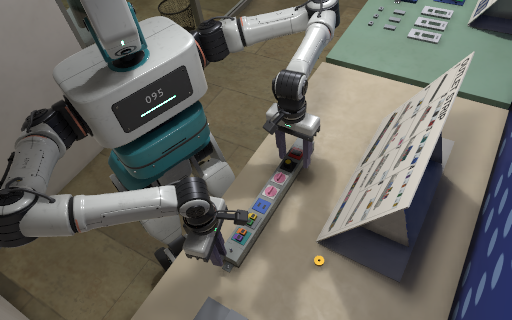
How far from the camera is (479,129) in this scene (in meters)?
1.174

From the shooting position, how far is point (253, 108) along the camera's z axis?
250.8 centimetres

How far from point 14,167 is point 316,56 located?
68.2 centimetres

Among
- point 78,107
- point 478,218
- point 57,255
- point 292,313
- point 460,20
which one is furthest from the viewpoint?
point 57,255

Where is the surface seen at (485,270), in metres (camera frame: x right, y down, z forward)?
(0.449, 0.216, 0.739)

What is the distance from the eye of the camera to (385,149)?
1.008m

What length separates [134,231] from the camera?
202.1 cm

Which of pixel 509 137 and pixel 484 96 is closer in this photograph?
pixel 509 137

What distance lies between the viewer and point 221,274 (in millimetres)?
976

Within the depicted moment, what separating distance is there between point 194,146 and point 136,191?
466mm

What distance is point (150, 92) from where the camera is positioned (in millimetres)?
899

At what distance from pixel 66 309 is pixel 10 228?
1423mm

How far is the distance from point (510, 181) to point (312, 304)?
0.525 meters

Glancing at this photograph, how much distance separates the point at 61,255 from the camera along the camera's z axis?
6.497 feet

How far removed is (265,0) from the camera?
335.3cm

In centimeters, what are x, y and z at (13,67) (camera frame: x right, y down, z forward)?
(-114.1, -43.5, 177.8)

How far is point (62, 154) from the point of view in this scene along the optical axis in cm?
85.0

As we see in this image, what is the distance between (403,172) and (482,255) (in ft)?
0.827

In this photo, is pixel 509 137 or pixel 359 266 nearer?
pixel 359 266

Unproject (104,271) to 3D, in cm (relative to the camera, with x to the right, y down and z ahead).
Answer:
(-76.0, 55.9, 189.5)

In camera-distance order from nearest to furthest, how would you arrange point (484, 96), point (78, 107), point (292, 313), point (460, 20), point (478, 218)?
point (78, 107) < point (292, 313) < point (478, 218) < point (484, 96) < point (460, 20)

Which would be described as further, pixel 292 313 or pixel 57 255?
pixel 57 255

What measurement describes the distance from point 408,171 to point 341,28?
8.011 ft
